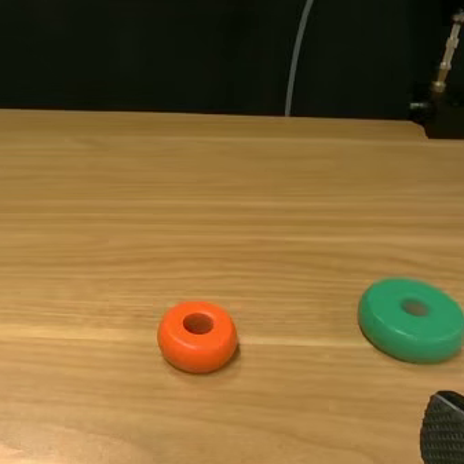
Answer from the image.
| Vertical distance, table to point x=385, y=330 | 0.015 m |
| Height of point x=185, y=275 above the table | 0.000 m |
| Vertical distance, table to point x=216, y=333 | 0.020 m |
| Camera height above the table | 0.223 m |
